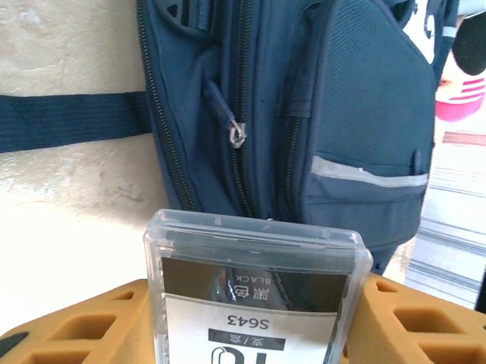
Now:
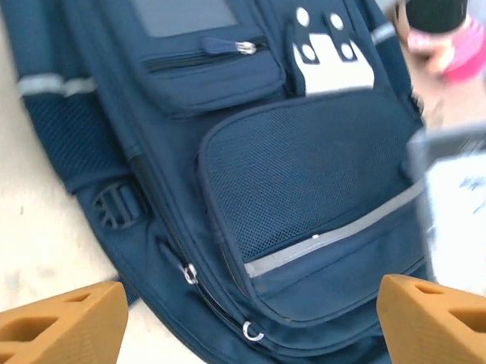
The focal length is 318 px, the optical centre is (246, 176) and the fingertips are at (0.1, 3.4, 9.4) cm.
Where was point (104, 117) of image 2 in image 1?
out of view
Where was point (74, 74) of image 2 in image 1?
out of view
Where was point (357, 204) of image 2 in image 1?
[387, 163]
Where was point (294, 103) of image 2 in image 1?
[398, 29]
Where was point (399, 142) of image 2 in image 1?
[422, 132]
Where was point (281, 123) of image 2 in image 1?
[383, 39]
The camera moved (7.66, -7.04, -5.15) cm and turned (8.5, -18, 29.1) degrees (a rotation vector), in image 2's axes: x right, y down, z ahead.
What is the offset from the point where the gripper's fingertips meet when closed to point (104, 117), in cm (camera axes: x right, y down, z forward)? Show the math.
Same point in image 1: out of view, so can't triangulate
Depth by eye ≈ 22.3 cm
Right of the camera = (x − centre x) × depth ÷ focal length = (104 − 246) × 22.3 ÷ 318 = -10.0 cm
Down from the camera = (y − centre y) × depth ÷ focal length = (117 − 176) × 22.3 ÷ 318 = -4.1 cm
Offset = (right, down, depth) − fingertips = (-10.0, -4.1, 22.3) − (0.1, 3.4, 9.4) = (-10.1, -7.5, 12.9) cm
Between the fingers? no
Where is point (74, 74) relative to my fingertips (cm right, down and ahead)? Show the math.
Same point in image 1: out of view, so can't triangulate
Depth by eye ≈ 22.1 cm
Right of the camera ≈ -12.2 cm
Down from the camera ≈ -7.1 cm
Offset = (right, down, depth) − fingertips = (-12.2, -7.1, 22.1) − (0.1, 3.4, 9.4) = (-12.3, -10.5, 12.7) cm
Between the fingers? no
